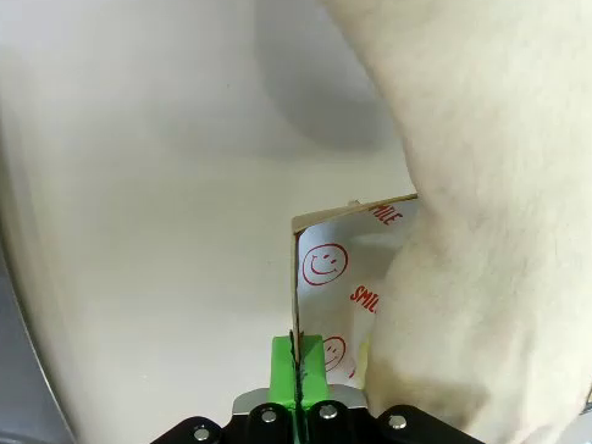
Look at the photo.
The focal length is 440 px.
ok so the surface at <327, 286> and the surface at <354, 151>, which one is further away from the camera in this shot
The surface at <354, 151>.
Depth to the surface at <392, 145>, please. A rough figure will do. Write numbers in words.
Three hundred millimetres.
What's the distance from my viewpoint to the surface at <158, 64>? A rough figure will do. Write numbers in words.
Two hundred sixty-five millimetres.
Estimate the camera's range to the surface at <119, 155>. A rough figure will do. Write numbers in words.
Two hundred eighty-one millimetres.
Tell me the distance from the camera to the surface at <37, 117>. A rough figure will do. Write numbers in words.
Two hundred sixty-five millimetres.
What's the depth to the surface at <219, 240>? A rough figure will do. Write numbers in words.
Three hundred seven millimetres.
